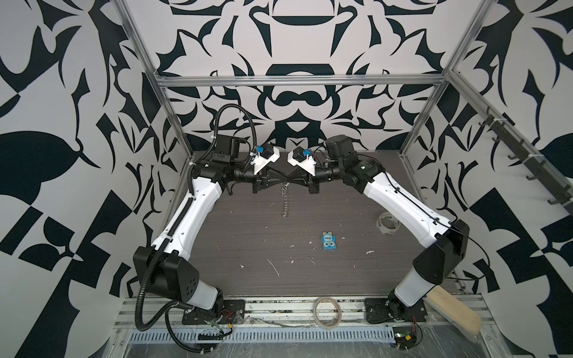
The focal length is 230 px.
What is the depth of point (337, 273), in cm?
83.9
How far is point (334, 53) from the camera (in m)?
0.88
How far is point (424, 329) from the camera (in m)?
0.72
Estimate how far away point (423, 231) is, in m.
0.46
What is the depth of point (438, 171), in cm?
99.7
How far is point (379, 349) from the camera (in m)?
0.69
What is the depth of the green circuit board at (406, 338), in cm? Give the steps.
Real size ≈ 7.2 cm
Edge pixels: (394, 338), (417, 338)
Size in pixels = 417 - 394 = 23 px
Depth = focal length × real size / size in pixels = 230 × 7.2 / 23 = 72.0 cm
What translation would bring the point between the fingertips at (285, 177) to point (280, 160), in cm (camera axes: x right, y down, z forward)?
-1.2, -4.7, -8.5
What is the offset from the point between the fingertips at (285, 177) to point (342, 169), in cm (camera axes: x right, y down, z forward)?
15.0, -2.2, -10.2
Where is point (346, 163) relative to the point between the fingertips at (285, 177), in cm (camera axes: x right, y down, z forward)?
15.8, -3.7, -10.5
